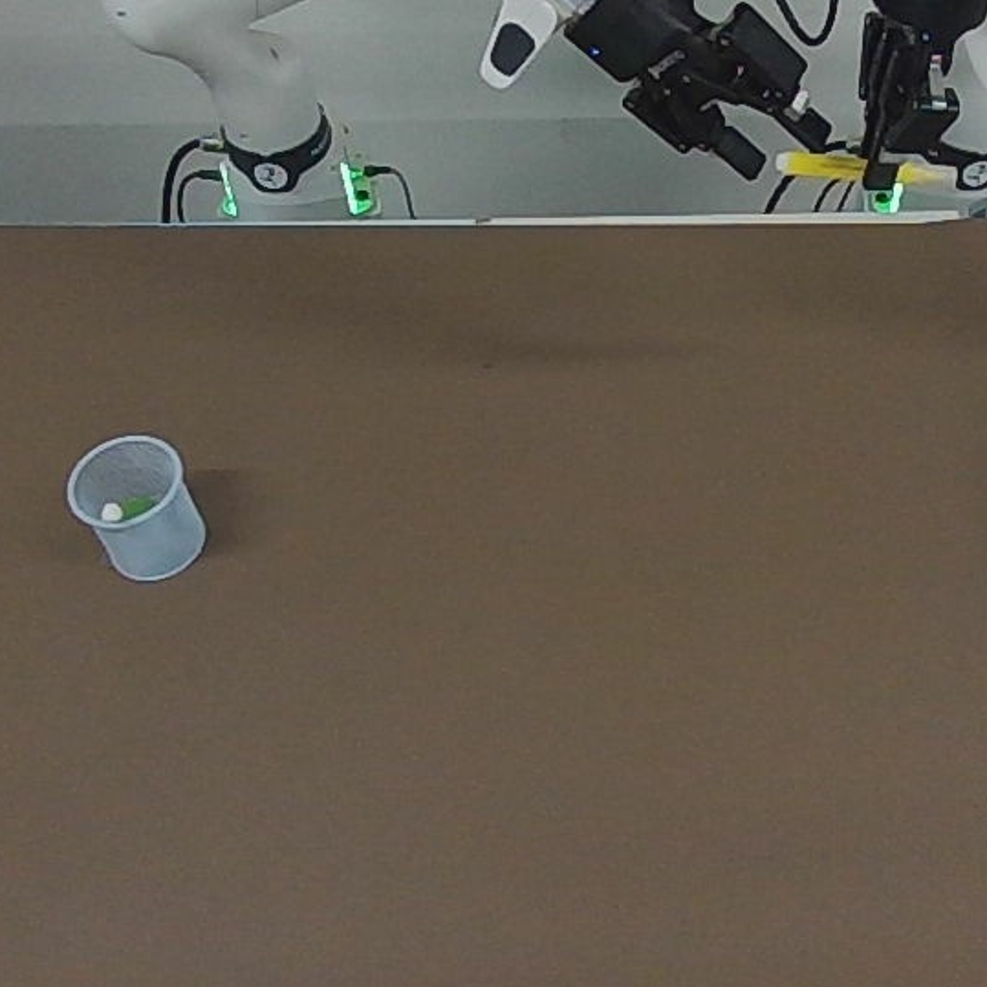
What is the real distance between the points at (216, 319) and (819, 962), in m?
0.826
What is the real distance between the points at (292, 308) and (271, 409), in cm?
13.1
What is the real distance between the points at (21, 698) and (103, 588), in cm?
10.7
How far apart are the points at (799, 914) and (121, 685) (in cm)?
57.0
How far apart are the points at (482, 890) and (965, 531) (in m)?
0.519
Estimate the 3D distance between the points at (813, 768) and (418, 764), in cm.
31.4
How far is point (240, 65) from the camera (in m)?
1.158
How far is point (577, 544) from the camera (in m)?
1.010
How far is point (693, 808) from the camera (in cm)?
87.6
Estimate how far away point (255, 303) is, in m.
1.171
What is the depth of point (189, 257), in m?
1.206
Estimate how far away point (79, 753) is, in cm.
88.9
